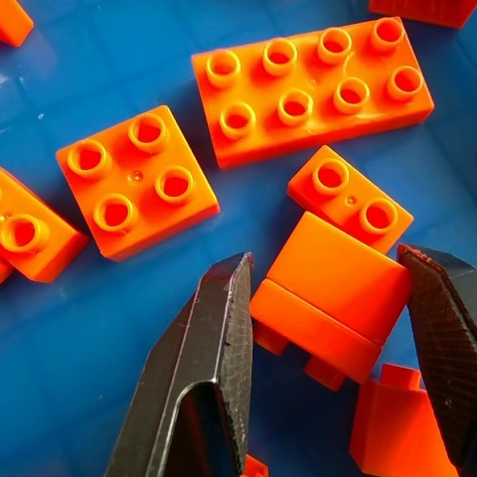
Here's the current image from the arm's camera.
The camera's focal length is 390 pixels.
**Question:** From this vantage point, how far off is the orange brick seen at [135, 178]? A rough figure will do. Answer in a sentence.
**Answer:** The depth is 0.10m.

**Question:** How broad is the orange brick seen at [135, 178]? A rough figure will do. Tell me briefly.
**Answer:** Around 0.03m, I'd say.

